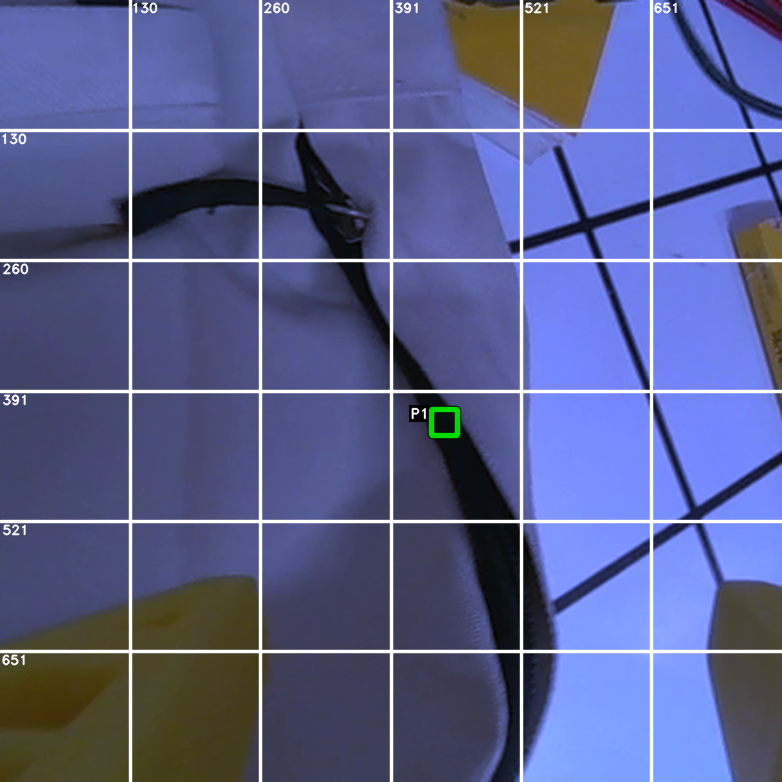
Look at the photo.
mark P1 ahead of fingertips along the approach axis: 0.10m.
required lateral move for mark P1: Left.
